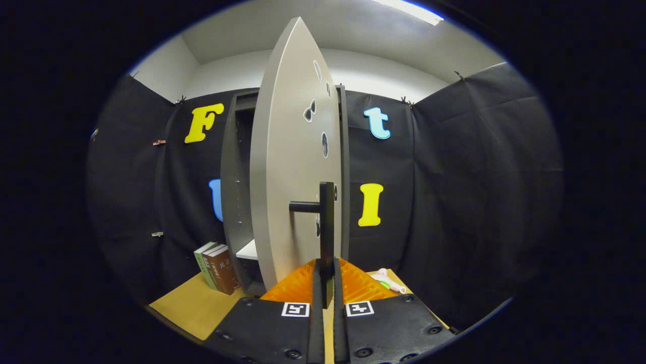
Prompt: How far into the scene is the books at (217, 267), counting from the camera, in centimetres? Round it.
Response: 52 centimetres

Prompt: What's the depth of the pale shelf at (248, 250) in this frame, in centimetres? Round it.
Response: 51 centimetres

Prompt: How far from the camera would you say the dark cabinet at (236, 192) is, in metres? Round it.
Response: 0.51 metres

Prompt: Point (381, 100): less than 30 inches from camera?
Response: No

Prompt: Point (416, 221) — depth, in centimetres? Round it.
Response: 110 centimetres

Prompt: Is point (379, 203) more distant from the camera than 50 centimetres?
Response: Yes

